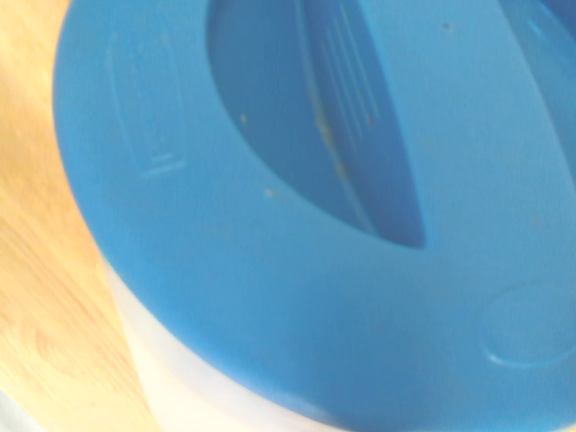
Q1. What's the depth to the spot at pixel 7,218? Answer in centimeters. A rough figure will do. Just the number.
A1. 39

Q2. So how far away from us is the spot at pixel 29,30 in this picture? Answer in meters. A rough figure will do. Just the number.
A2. 0.36

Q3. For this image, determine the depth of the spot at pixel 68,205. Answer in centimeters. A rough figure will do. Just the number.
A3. 39

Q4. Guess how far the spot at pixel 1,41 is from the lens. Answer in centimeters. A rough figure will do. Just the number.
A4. 36

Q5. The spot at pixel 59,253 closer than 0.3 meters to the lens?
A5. No

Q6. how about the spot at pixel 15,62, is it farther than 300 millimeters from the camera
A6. Yes

